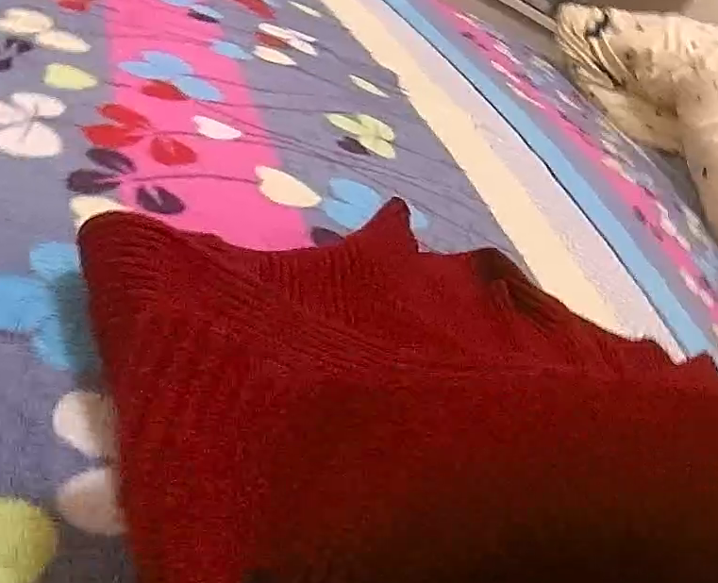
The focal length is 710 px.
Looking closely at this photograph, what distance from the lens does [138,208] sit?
34.4cm

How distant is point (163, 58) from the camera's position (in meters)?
0.52

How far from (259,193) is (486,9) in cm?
201.8

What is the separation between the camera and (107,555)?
19.0 centimetres

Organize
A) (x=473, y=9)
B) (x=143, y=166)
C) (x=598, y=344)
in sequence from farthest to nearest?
(x=473, y=9) > (x=598, y=344) > (x=143, y=166)

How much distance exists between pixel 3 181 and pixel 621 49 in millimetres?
1569

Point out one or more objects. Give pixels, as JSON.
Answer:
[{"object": "dark red knitted garment", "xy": [414, 425]}]

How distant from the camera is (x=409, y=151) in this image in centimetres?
61.0

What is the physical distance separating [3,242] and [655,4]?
2.58 m

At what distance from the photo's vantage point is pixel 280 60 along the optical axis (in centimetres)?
63.3

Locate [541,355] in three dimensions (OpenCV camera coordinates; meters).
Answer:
(0.106, 0.034, 0.399)

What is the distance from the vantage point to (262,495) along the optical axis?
7.34 inches

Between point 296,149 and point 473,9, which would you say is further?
point 473,9

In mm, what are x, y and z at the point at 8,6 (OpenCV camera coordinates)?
(-258, -238, 475)

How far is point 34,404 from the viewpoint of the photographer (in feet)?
0.71

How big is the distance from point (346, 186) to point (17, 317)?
0.928 feet

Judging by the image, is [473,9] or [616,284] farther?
[473,9]

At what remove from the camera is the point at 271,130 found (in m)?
0.50
